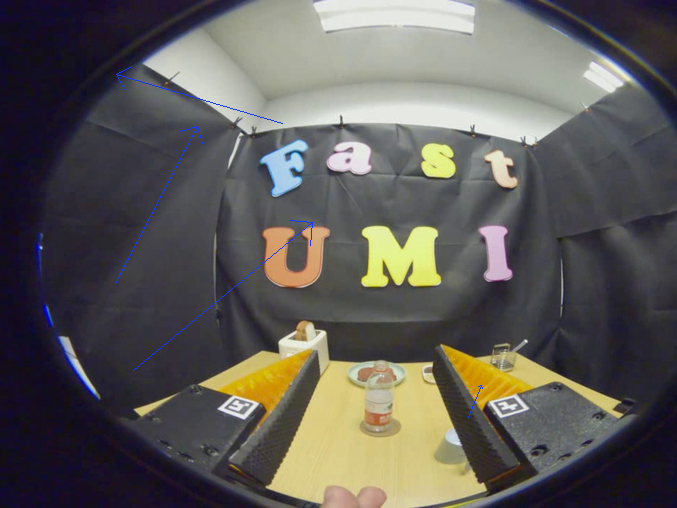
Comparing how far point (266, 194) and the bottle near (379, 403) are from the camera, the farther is point (266, 194).
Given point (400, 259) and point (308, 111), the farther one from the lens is point (308, 111).
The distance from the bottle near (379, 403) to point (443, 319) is 638 mm.
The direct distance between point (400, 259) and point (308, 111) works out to 1528 mm.
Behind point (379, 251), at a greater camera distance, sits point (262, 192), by 166 mm.
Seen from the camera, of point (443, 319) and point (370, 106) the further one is point (370, 106).
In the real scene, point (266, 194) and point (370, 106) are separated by 1114 mm, point to point.
